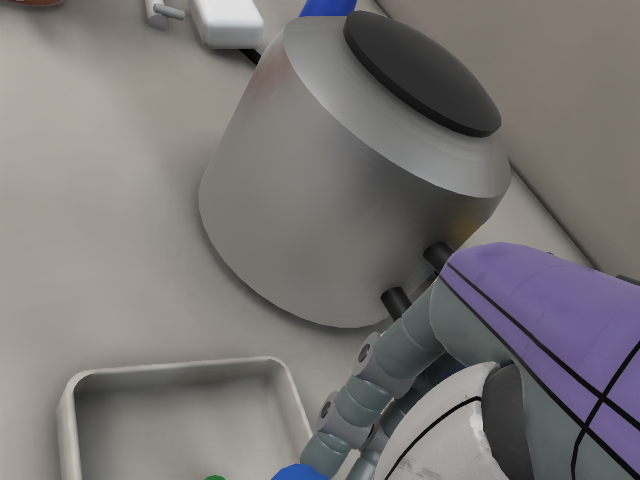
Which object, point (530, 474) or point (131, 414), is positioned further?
point (131, 414)

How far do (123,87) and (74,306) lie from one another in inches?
7.53

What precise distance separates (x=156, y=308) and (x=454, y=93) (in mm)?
181

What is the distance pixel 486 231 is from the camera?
51.6cm

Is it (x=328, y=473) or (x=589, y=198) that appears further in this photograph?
(x=589, y=198)

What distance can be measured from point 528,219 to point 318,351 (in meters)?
0.378

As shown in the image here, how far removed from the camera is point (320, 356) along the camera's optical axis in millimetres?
301

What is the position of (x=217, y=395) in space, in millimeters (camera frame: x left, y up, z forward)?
(48, -72, 249)

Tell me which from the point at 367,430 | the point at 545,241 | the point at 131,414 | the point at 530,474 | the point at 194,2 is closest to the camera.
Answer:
the point at 530,474

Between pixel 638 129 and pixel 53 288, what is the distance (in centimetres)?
56.3

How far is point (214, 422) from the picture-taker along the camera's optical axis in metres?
0.239

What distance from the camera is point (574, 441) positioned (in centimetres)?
6.4

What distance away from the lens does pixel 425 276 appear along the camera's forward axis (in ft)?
1.008

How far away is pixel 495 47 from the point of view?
68.8 centimetres

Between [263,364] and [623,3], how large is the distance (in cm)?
56.2

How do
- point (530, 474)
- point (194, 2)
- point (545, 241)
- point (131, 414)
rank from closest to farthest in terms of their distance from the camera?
1. point (530, 474)
2. point (131, 414)
3. point (194, 2)
4. point (545, 241)

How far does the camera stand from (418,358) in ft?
0.501

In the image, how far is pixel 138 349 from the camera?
0.813ft

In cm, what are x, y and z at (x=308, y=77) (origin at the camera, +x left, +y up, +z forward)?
(0.5, 7.5, 24.7)

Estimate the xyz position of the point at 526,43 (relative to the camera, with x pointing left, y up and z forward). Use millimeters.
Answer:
(-253, 240, 654)

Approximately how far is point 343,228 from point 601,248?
1.426ft

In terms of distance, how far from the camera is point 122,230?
0.951ft
